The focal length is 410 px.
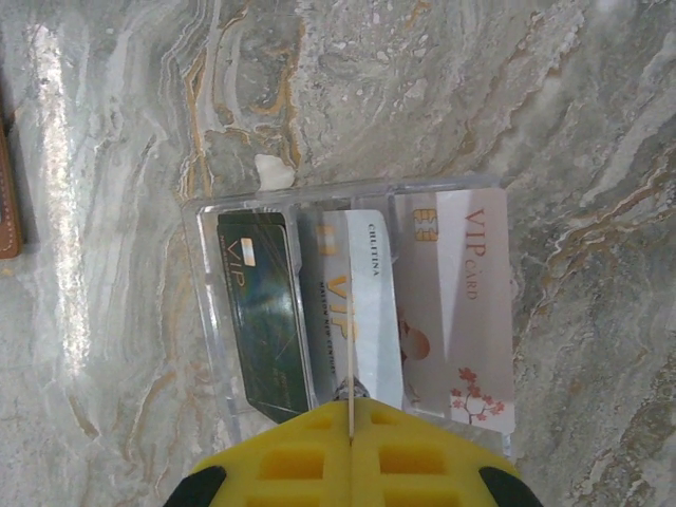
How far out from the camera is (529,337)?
20.9 centimetres

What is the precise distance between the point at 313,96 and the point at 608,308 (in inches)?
7.13

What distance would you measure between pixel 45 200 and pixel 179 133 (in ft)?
0.217

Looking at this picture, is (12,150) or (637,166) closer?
(12,150)

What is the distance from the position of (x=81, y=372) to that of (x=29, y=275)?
5.1 cm

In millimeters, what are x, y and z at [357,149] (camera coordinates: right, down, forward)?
(8, -47, 187)

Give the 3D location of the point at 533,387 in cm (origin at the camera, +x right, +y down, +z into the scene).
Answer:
(10.2, 7.0, 21.4)

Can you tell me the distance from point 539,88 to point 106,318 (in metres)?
0.227

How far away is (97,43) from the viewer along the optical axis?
0.171 metres

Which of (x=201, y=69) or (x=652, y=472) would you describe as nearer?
(x=201, y=69)

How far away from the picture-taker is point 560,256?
7.99 inches

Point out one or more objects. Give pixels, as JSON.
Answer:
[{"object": "clear rack", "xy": [211, 317]}]

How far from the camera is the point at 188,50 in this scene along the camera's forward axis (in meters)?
0.174

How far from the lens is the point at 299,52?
0.584ft

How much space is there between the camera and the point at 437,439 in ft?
0.225

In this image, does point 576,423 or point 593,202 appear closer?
point 593,202

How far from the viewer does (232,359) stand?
19.9 centimetres

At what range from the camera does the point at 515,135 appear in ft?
0.627
